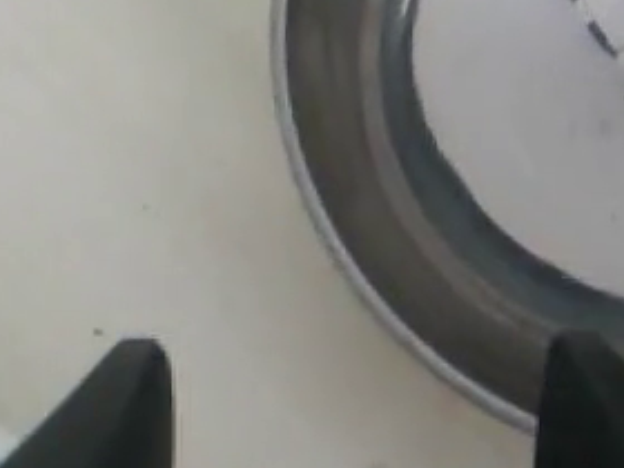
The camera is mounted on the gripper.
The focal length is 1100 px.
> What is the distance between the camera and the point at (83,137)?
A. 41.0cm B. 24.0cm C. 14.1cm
B.
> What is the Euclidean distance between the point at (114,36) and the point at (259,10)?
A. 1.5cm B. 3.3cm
B.
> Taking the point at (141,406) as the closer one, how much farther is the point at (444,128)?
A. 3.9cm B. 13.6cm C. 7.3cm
B.
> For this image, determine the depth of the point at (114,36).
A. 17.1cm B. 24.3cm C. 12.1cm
B.
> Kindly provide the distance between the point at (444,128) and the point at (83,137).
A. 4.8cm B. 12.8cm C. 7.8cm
C.
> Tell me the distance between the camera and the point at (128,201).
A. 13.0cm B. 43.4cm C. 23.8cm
C.
